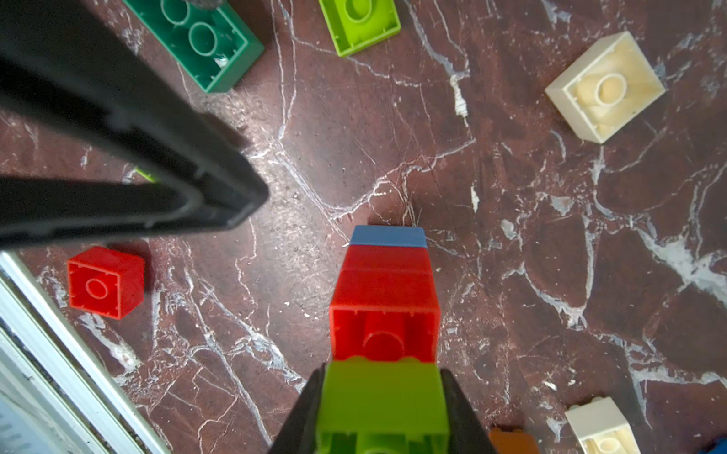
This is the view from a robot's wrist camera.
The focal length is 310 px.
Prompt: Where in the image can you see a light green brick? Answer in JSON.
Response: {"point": [382, 395]}

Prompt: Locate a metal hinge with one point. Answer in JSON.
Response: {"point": null}

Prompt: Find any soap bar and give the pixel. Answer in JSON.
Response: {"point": null}

